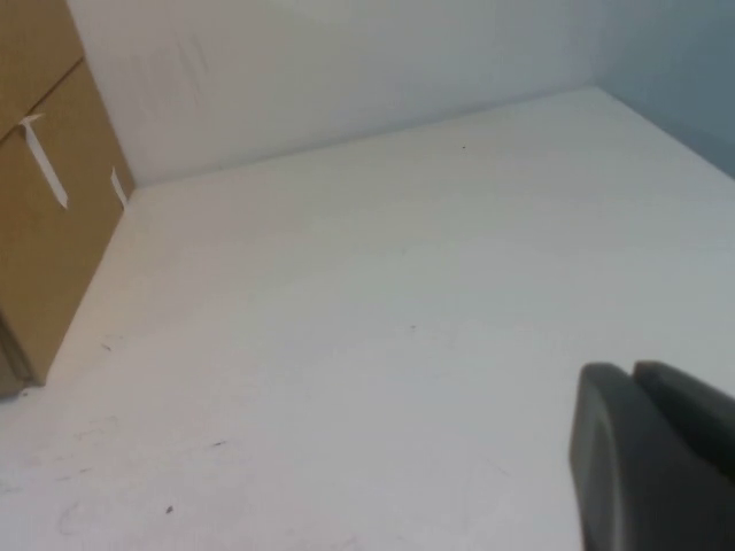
Checking the boxes at column 63, row 218 against the point at column 69, row 534, the farther from the camera turns out to be the boxes at column 63, row 218.
The point at column 56, row 171 has a depth from the camera of five hundred sixty-five millimetres.
The point at column 377, row 110 lies at roughly seven hundred seventy-four millimetres from the camera.
Measured from the camera, the point at column 404, row 116 is seven hundred eighty-one millimetres away.
The real-world distance between the point at column 422, row 400 and the boxes at column 63, row 218 is approximately three hundred forty-one millimetres.
The distance of the point at column 490, row 409 from the point at column 404, row 116 is about four hundred seventy-five millimetres.
In this image, the depth of the point at column 490, row 409 is roughly three hundred eighty-one millimetres.
